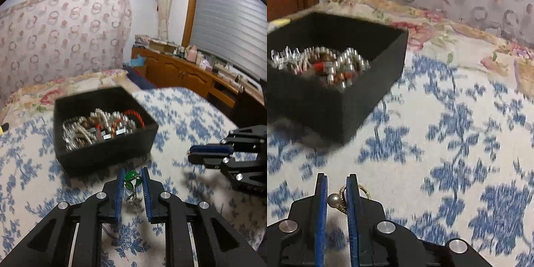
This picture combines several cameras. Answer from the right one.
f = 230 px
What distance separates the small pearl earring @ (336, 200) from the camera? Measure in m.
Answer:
approx. 0.117 metres
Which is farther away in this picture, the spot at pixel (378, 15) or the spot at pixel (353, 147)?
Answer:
the spot at pixel (378, 15)
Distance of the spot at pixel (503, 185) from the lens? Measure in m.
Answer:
approx. 0.183 metres
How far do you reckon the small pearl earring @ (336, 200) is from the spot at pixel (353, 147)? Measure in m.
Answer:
approx. 0.072 metres
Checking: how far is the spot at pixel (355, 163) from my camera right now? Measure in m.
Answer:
approx. 0.175 metres
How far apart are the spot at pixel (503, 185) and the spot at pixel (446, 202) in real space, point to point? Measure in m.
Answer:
approx. 0.058 metres
